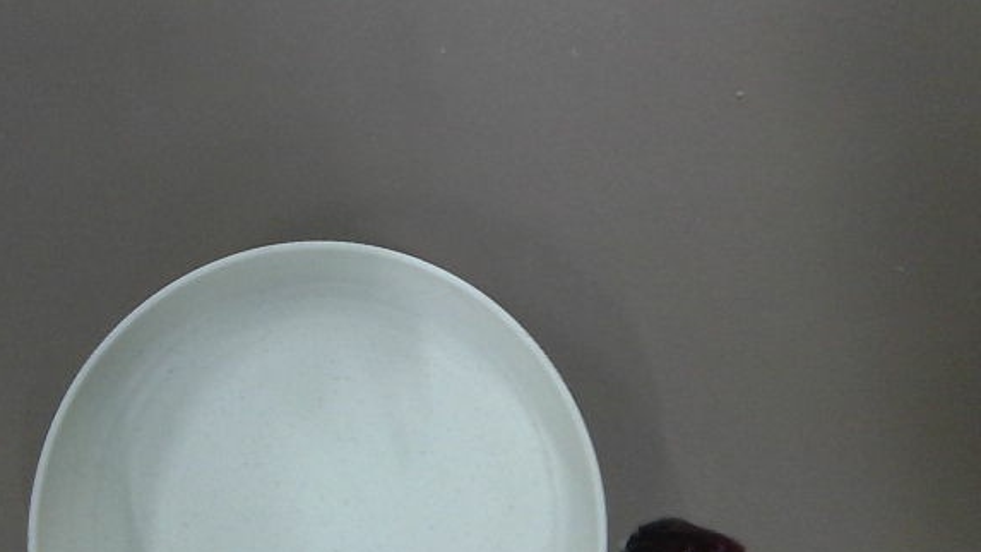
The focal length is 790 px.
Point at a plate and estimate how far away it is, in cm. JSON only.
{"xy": [317, 443], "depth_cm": 29.8}
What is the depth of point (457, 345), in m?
0.292
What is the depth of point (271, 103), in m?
0.315
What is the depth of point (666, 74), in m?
0.316
